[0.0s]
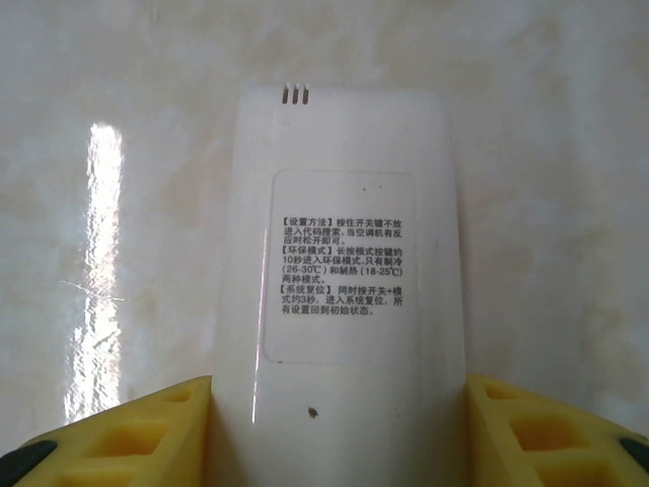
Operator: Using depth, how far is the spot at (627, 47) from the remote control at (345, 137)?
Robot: Looks like 0.180 metres.
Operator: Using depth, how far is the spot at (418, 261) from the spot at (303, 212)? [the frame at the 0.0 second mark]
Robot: approx 0.026 metres
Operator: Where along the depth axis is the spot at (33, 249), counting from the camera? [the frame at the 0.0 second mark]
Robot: Roughly 0.141 metres.
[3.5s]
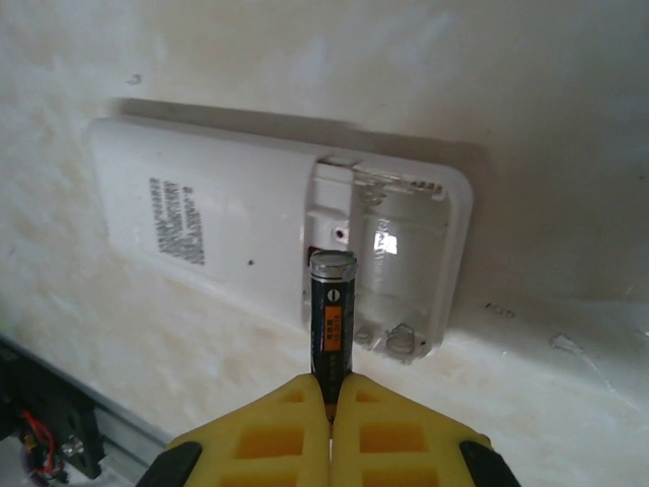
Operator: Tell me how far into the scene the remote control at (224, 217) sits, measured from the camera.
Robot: Somewhere near 0.113 metres.
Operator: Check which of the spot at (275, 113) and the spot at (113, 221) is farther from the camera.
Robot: The spot at (113, 221), by depth.
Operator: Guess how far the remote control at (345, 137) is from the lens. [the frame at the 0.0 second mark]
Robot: I'd say 0.090 metres.
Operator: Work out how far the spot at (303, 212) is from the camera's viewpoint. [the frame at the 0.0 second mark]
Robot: I'd estimate 0.085 metres.
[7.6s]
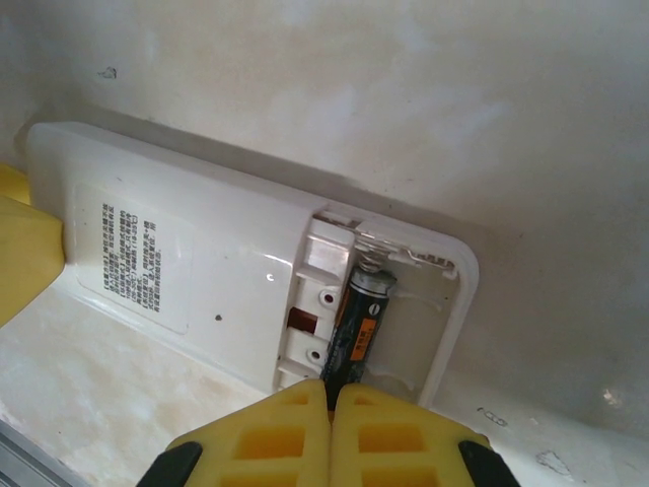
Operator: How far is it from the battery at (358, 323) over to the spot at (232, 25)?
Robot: Best guess: 0.075 metres.
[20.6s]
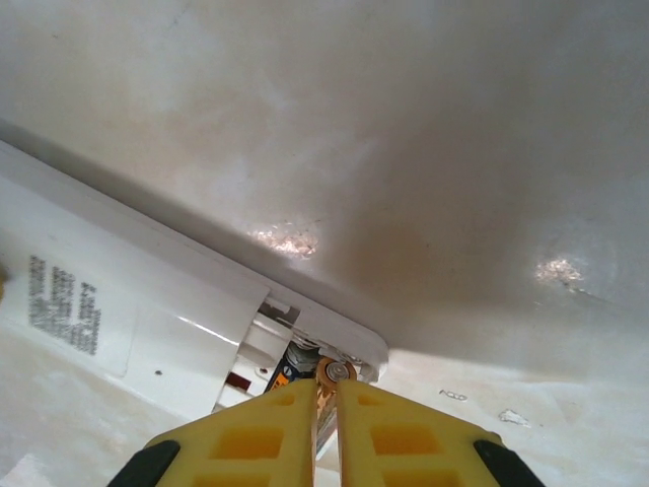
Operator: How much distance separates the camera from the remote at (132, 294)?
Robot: About 0.096 metres from the camera.
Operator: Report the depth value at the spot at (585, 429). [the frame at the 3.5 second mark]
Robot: Around 0.101 metres.
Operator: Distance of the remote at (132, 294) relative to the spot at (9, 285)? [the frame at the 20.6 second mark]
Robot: ~0.038 metres
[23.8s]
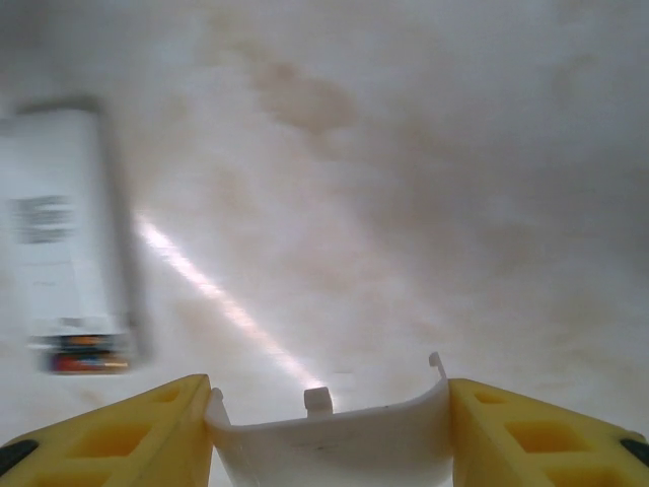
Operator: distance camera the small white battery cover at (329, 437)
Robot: Somewhere near 0.083 metres.
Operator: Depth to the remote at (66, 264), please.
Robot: I'd say 0.181 metres.
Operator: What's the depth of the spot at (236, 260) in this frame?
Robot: 0.189 metres.
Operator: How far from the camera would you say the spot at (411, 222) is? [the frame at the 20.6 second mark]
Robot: 0.089 metres.
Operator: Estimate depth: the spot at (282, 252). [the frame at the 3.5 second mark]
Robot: That's 0.107 metres.
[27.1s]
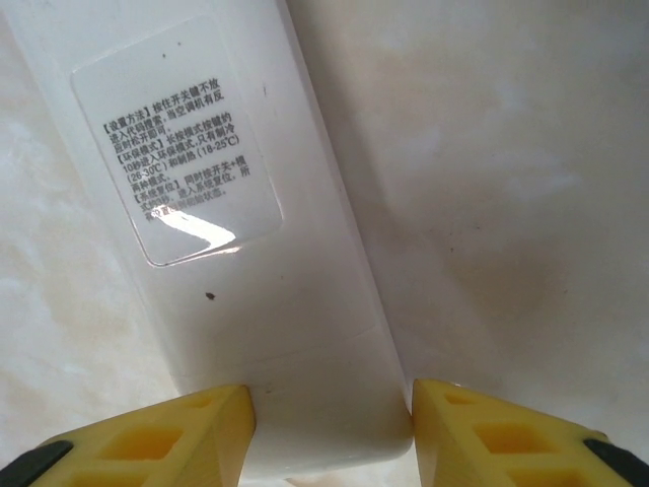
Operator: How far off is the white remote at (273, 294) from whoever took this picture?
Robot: It's 0.082 metres away.
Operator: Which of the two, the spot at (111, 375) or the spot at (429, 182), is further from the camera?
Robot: That's the spot at (111, 375).
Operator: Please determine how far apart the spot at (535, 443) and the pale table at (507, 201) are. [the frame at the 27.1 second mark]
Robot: I'd say 0.049 metres.
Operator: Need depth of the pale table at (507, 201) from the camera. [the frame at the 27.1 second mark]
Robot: It's 0.090 metres away.
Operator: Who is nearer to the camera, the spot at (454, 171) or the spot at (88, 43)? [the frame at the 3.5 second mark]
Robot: The spot at (454, 171) is closest.
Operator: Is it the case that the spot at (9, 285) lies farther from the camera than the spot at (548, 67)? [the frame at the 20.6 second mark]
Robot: Yes
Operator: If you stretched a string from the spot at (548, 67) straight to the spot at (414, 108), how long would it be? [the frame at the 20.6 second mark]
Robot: About 0.024 metres, straight-line.
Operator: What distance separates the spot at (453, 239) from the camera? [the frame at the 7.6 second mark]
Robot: I'd say 0.086 metres.
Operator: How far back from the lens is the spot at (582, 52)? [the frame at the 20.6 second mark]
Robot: It's 0.068 metres away.
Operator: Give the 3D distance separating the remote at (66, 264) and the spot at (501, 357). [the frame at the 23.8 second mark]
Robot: Roughly 0.204 metres in a straight line.
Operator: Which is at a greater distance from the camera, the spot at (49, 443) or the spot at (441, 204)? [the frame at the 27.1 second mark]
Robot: The farther one is the spot at (441, 204).
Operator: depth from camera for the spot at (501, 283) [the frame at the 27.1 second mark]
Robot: I'd say 0.094 metres.
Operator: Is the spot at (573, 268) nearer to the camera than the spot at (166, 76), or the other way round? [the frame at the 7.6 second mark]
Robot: The spot at (573, 268) is closer.
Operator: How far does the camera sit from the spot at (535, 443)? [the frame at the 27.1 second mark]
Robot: Roughly 0.067 metres from the viewpoint.
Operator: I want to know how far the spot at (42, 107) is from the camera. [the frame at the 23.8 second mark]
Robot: Estimated at 0.187 metres.
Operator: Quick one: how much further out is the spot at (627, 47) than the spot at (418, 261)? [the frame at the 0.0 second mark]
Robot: The gap is 0.102 metres.
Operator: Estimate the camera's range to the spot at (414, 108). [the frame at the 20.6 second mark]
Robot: About 0.079 metres.
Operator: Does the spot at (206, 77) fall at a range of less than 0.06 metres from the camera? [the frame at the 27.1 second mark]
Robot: No
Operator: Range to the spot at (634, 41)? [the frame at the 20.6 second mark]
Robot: That's 0.066 metres.
